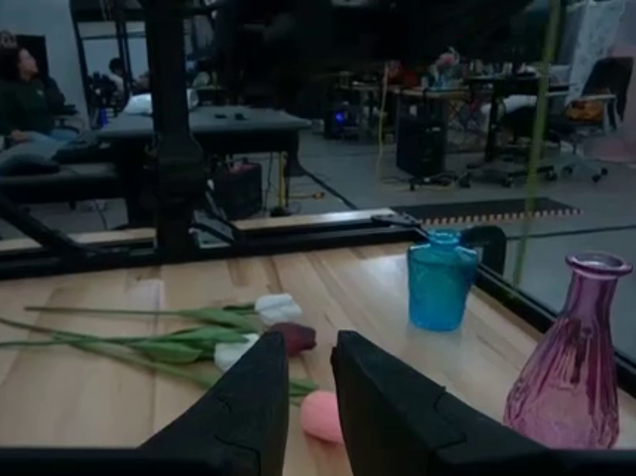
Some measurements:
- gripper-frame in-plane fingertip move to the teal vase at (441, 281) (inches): 6.2 to the right, 4.8 down
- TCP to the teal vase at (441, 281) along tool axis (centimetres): 34.0
